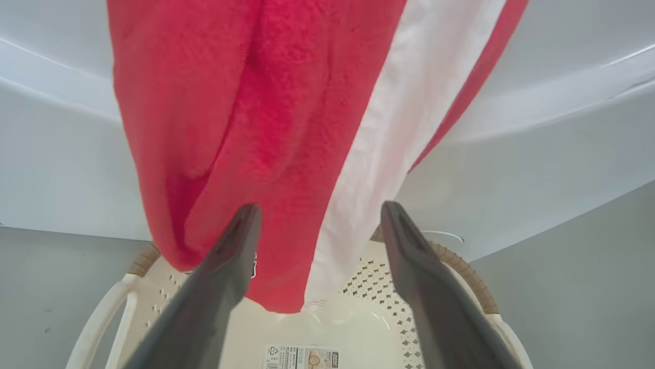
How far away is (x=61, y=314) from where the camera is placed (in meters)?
0.29

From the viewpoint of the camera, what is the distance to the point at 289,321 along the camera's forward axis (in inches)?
13.48

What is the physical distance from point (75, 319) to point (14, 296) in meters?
0.07

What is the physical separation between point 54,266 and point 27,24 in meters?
0.29

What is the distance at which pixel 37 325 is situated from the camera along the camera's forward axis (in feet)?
0.92

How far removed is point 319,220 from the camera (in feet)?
0.54

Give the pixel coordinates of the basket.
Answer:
(482,299)

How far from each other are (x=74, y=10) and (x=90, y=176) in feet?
0.40

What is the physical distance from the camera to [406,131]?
0.12m

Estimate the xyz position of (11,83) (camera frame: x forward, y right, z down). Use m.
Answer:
(0.134, -0.151, -0.049)

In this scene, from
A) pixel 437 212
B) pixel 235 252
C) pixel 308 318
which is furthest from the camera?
pixel 308 318

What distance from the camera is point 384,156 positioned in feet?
0.43

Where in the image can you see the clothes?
(232, 101)

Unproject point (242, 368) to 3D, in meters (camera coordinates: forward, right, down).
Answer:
(0.308, -0.088, 0.191)

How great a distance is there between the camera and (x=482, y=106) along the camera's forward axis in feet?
0.54

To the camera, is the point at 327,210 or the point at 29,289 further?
the point at 29,289

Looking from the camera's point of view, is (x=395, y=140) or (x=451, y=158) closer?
(x=395, y=140)

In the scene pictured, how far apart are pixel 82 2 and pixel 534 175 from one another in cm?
26.9

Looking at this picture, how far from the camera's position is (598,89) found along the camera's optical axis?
146mm
